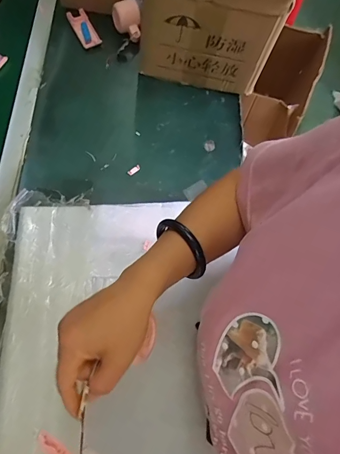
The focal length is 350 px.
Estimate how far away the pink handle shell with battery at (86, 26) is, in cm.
73.4
